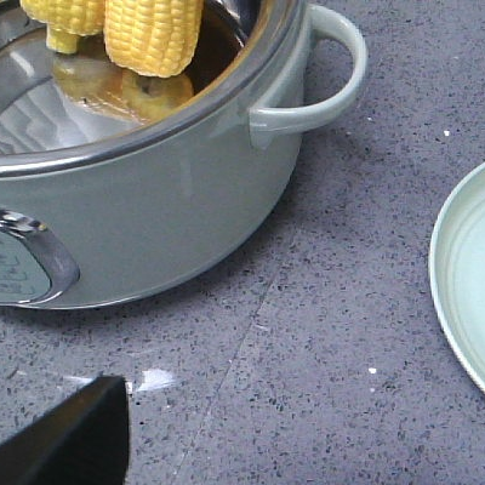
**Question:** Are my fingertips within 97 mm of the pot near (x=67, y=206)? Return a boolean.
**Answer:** false

